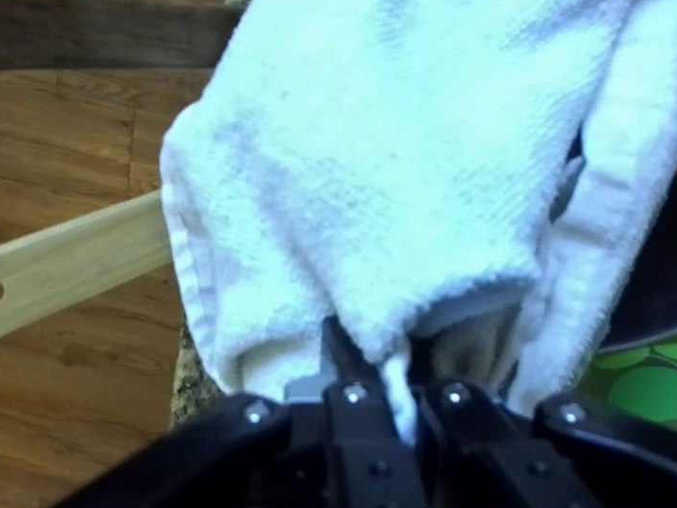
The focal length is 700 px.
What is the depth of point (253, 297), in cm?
15.5
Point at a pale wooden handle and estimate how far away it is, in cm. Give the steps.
Position in the image: (67, 263)
Opposite edges: (35, 233), (65, 308)
Size in the image = √((65 - 35)² + (308 - 233)²) = 81 px
True size ≈ 2.5 cm
Distance = focal length · true size / size in the image = 700 · 2.5 / 81 = 21.6 cm
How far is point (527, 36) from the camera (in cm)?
14.1
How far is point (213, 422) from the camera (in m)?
0.117
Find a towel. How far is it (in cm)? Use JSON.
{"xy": [368, 169], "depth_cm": 14.1}
